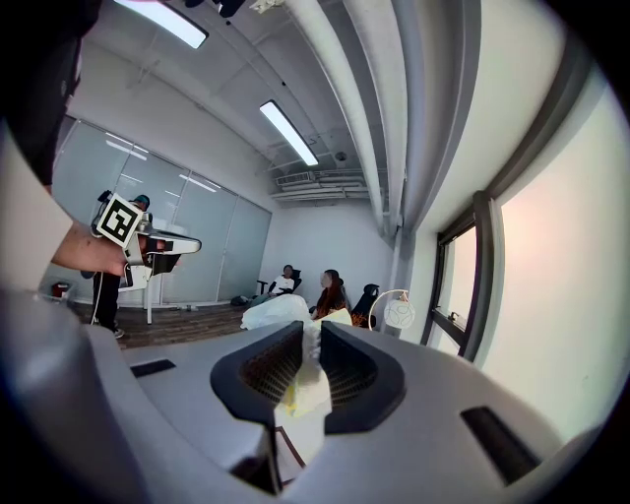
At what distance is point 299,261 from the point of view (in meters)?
3.407

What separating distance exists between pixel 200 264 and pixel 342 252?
9.166ft

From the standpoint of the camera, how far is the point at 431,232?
143.8 centimetres

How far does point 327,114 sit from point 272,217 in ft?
9.081

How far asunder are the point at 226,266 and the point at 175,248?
123.64 inches

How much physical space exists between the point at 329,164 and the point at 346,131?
3.228ft

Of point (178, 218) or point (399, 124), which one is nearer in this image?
point (399, 124)

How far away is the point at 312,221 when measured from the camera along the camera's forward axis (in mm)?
3461

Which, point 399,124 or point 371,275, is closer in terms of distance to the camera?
point 399,124

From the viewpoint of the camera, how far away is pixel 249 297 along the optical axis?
11.387 ft

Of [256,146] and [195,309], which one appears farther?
[256,146]

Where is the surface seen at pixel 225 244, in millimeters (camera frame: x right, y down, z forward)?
(-1842, -128, 2831)

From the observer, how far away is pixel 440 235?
1.371m

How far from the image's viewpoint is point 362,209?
2990 millimetres

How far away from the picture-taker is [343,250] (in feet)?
9.936

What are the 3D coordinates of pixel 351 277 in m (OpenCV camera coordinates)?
(0.738, 0.521, 2.860)

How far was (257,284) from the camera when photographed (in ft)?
12.072
